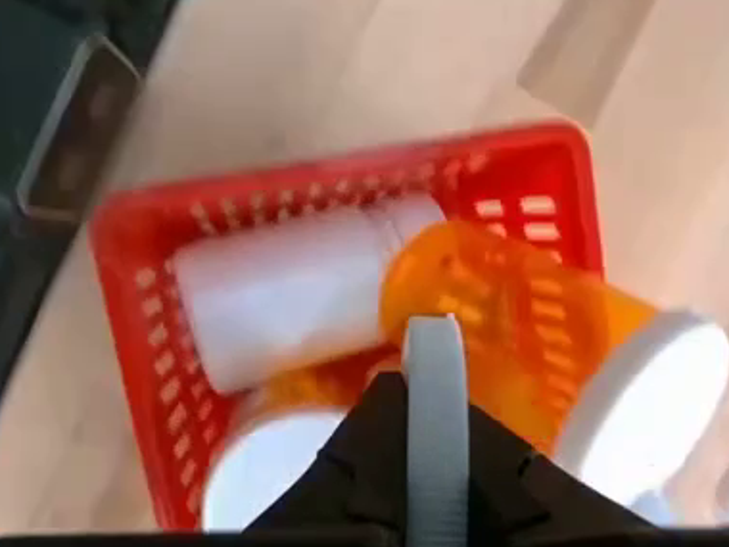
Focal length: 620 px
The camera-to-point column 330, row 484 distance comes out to 6.7 cm.
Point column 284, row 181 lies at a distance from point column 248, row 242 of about 2.4 cm.
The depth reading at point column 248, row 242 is 15.3 cm.
